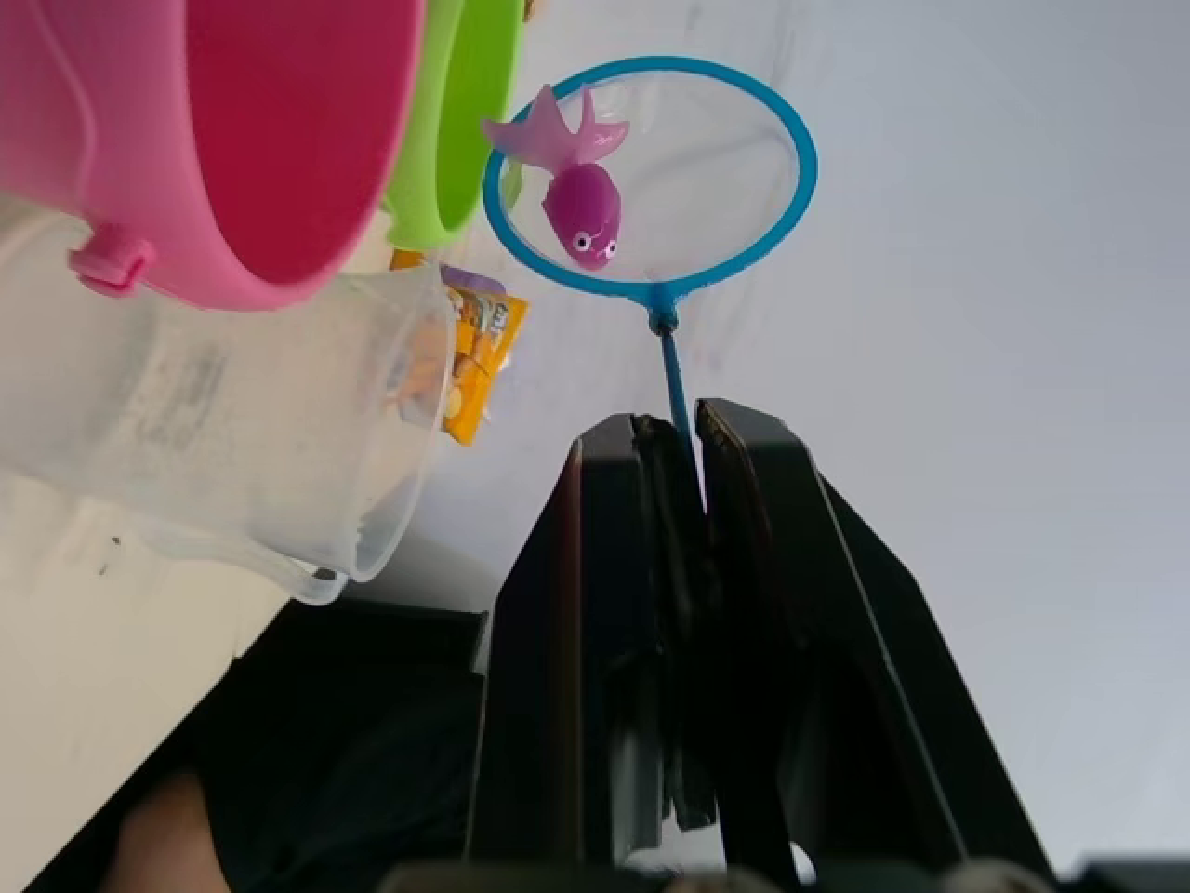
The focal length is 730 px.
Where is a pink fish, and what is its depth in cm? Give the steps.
Position in the image: (579, 186)
Endpoints: (535, 98), (620, 221)
Apparent span = sqrt((620 - 535)**2 + (221 - 98)**2) = 150 px
Physical span ~ 3.1 cm
Depth = focal length * physical span / apparent span = 730 * 3.1 / 150 = 15.1 cm
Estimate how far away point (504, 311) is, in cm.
60.3
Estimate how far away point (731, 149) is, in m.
0.197
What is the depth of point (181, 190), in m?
0.117
